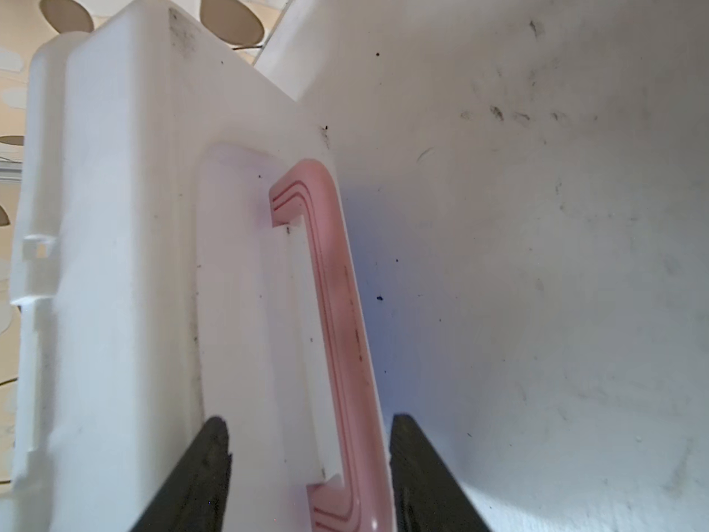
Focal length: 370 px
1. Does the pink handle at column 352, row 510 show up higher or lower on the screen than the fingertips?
lower
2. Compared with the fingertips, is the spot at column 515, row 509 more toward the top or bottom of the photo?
bottom
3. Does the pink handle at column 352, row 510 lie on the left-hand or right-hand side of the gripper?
right
